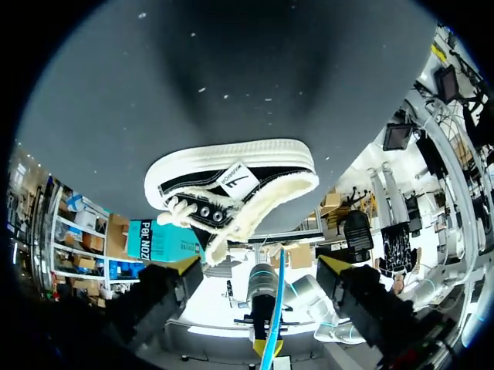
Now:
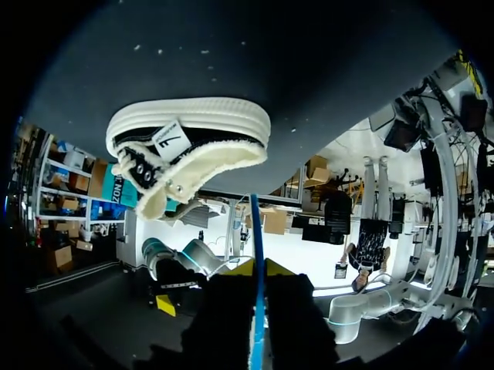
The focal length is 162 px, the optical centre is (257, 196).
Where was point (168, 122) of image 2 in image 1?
[231, 164]
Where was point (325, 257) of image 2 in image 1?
hidden
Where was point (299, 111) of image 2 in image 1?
[332, 141]
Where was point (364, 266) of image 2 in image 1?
[397, 271]
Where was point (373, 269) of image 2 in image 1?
[406, 271]
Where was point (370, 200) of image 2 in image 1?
[385, 208]
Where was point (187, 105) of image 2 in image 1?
[244, 149]
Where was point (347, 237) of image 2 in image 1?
[372, 251]
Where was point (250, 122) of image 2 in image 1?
[303, 157]
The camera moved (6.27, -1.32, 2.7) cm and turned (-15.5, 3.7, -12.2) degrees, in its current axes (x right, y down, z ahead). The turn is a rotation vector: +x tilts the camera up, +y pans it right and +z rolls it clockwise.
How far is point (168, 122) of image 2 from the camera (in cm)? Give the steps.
In image 1: (231, 164)
Lens distortion: too large to triangulate
Depth ~ 13.6 cm
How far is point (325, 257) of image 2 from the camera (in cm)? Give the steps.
In image 1: hidden, so can't triangulate
Depth ~ 329.7 cm
